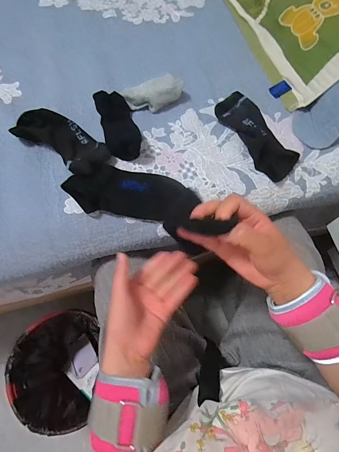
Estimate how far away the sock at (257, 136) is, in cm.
50.7
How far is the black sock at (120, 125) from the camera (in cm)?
51.1
